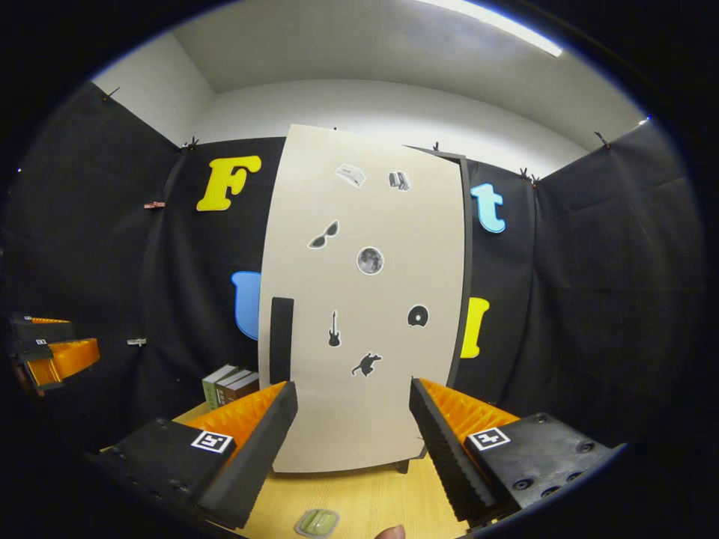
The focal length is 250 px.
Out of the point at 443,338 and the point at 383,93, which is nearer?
the point at 443,338

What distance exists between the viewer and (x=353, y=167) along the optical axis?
400mm

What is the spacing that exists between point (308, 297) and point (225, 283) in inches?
25.22

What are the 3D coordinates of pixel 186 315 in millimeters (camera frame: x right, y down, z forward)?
(-708, 211, 783)

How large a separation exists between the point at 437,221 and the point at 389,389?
0.369 m

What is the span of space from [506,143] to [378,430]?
66.00 inches

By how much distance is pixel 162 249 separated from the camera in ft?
2.540

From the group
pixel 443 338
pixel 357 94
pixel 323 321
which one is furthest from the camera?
pixel 357 94

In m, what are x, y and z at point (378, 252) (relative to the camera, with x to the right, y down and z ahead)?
(0.032, -0.032, 0.403)

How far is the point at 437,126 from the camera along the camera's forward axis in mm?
1071

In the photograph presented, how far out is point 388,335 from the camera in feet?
1.312

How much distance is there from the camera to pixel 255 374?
598mm

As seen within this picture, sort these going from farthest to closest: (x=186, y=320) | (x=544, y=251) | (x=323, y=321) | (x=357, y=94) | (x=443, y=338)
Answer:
1. (x=357, y=94)
2. (x=544, y=251)
3. (x=186, y=320)
4. (x=443, y=338)
5. (x=323, y=321)

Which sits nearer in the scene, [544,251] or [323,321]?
[323,321]

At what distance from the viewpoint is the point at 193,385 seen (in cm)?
76.1

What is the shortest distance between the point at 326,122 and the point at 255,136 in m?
0.372

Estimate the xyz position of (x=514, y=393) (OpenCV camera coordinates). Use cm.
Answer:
(78.8, 69.3, 87.1)

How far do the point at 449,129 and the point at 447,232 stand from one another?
108.4 centimetres

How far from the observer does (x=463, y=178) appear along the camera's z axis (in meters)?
0.458

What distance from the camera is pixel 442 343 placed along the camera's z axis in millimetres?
422

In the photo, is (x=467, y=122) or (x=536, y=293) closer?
(x=536, y=293)

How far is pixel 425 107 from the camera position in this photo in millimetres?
1082

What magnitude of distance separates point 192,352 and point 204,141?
1152mm
